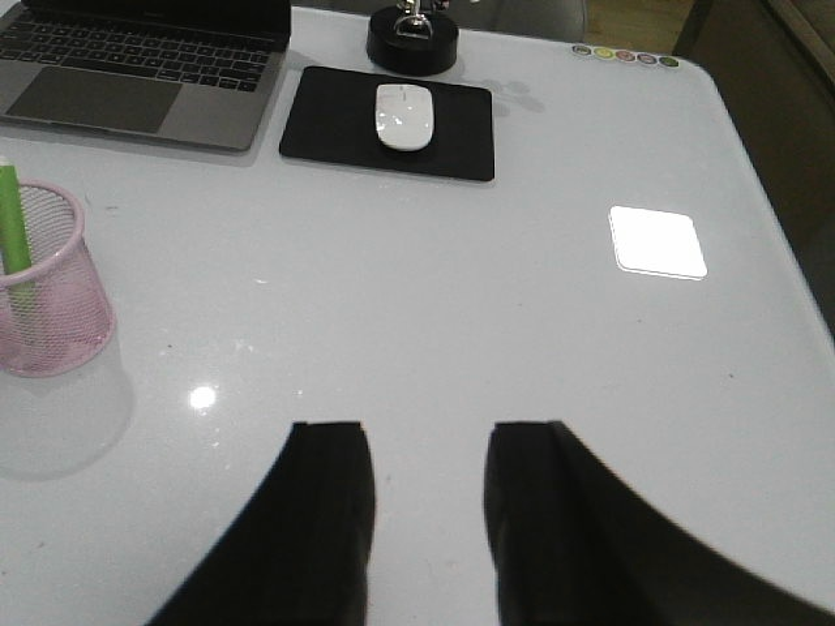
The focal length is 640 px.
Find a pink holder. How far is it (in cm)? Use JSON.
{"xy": [56, 313], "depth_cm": 40.0}
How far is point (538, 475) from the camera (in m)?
0.098
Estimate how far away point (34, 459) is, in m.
0.395
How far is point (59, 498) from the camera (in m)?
0.382
